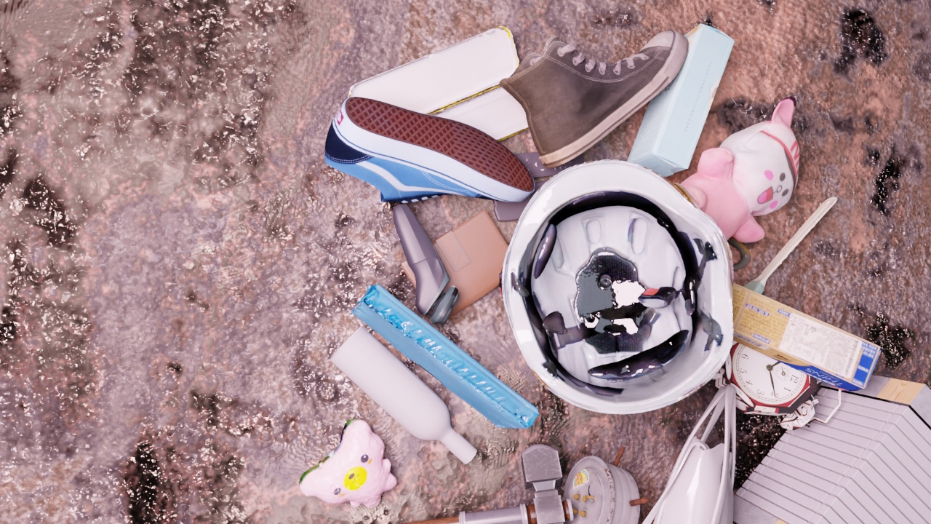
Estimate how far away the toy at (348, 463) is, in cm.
74.9
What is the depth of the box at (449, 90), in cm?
78.4
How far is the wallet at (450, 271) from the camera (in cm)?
79.3
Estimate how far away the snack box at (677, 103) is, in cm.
81.3
